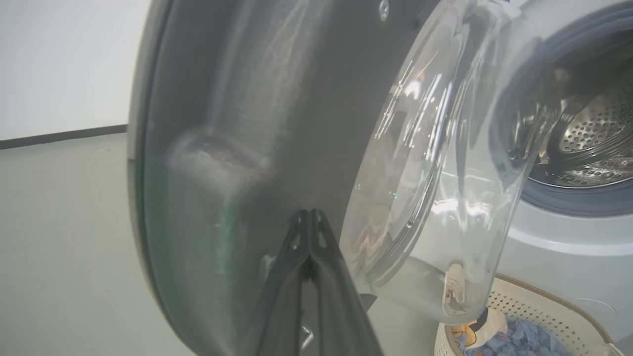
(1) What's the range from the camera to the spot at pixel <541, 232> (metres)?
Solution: 0.467 metres
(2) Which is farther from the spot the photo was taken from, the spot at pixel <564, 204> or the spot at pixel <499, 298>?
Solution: The spot at pixel <499, 298>
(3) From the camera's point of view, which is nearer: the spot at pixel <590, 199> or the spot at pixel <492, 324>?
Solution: The spot at pixel <590, 199>
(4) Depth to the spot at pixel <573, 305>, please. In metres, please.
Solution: 0.464 metres
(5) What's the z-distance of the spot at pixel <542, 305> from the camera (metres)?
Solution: 0.494 metres
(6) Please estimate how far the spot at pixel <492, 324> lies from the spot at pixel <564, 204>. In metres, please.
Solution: 0.270 metres
